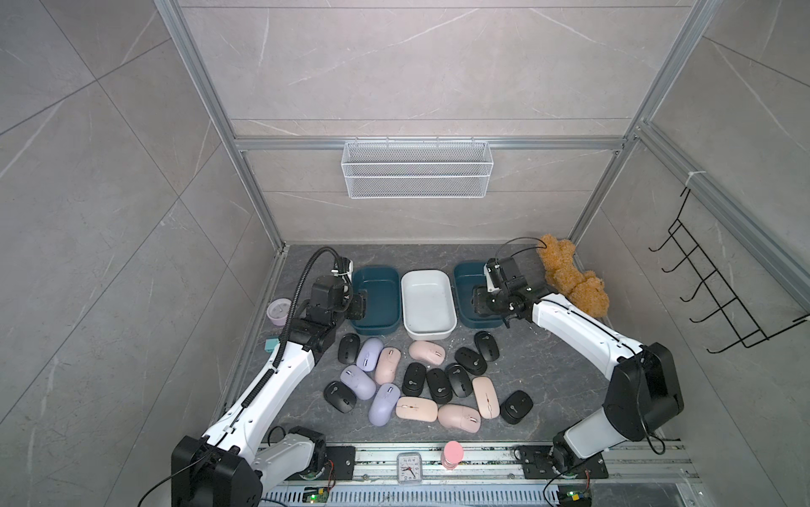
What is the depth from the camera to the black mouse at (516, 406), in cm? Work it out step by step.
Actual size ≈ 9.1 cm
Edge pixels: (516, 389), (516, 424)
Size in the image = 424 - 389 = 35 px
Focal length ≈ 310 px
Distance from the camera = focal length · actual size / size in the image = 310 · 9.1 / 35 = 80.6 cm
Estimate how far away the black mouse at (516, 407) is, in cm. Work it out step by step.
Actual size ≈ 9.1 cm
Edge pixels: (500, 407), (532, 407)
Size in the image = 532 - 500 = 32 px
Distance from the camera = focal length · actual size / size in the image = 310 · 9.1 / 32 = 88.2 cm
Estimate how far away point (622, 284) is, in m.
1.006
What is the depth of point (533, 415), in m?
0.827
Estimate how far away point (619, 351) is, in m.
0.473
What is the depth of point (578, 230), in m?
1.199
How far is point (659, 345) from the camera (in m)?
0.464
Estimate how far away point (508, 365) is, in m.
0.916
